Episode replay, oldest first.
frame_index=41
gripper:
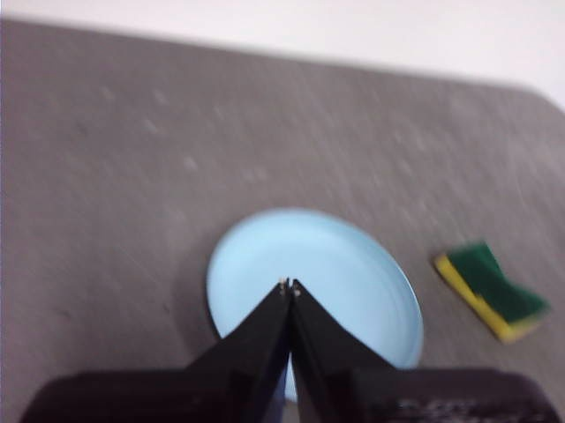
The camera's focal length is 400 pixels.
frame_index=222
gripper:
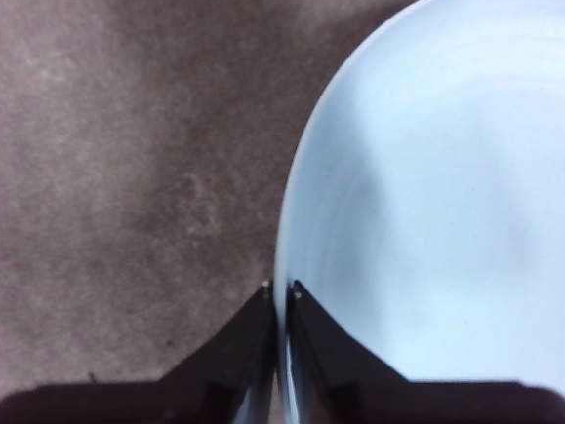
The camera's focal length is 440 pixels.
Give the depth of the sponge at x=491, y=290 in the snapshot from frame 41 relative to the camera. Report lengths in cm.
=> 43.3 cm
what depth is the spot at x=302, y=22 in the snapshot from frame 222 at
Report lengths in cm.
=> 16.7 cm
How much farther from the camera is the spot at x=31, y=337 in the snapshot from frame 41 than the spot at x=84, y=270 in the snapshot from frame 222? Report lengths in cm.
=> 12.9 cm
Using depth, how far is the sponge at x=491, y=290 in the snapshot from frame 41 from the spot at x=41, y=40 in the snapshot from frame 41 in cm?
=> 67.0 cm
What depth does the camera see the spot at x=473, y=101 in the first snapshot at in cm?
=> 88.0 cm
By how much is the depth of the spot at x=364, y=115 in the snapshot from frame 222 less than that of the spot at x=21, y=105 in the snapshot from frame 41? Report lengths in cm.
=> 31.1 cm
